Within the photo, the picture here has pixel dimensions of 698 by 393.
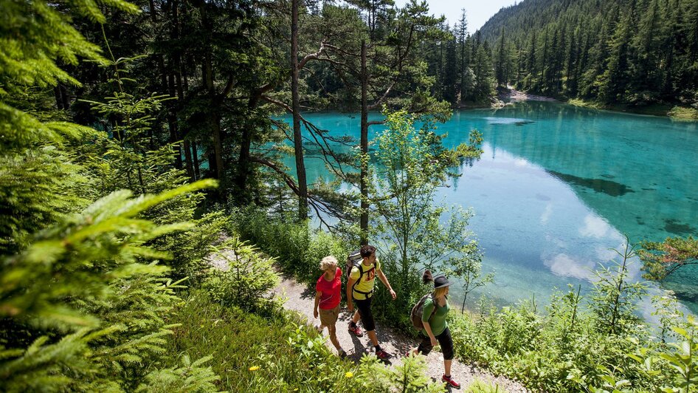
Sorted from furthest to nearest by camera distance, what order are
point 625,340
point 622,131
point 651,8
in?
point 651,8, point 622,131, point 625,340

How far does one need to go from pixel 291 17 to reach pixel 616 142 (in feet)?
122

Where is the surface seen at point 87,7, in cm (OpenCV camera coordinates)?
(-86, -62, 113)

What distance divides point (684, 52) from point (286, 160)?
6501 cm

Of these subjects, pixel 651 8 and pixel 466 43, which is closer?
pixel 651 8

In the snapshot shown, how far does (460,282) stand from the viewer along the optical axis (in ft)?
40.9

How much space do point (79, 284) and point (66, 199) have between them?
1.40 metres

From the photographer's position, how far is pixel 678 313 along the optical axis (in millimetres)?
4777

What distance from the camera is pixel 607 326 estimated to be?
5.75m

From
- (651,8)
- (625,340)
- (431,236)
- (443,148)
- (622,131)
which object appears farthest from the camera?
(651,8)

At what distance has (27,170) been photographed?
5.73 feet

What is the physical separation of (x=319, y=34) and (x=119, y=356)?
12.6 meters

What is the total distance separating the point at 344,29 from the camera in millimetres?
11867

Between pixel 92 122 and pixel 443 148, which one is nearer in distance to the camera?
pixel 443 148

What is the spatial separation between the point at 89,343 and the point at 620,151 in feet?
132

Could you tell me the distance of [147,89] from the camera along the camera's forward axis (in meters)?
12.7

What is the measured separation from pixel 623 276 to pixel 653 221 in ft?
53.9

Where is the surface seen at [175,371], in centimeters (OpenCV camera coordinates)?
(-122, 124, 241)

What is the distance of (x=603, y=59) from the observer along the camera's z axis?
63.3m

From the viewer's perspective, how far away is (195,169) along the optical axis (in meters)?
14.1

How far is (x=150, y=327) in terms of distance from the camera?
8.70 ft

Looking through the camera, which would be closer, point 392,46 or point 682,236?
point 392,46

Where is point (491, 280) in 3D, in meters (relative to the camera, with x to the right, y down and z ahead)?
(3.13, 1.84, 7.53)
